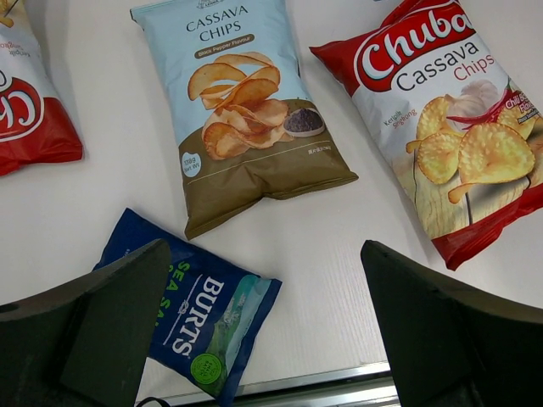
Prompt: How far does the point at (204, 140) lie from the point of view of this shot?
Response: Around 32.8 cm.

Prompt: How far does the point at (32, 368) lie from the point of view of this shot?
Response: Around 6.4 cm.

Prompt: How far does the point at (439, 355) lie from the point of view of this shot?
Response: Around 8.5 cm.

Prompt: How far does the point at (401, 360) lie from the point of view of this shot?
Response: Around 10.8 cm.

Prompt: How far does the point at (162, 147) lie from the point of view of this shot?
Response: Around 39.9 cm.

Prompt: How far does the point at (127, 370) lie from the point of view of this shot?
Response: Around 10.6 cm.

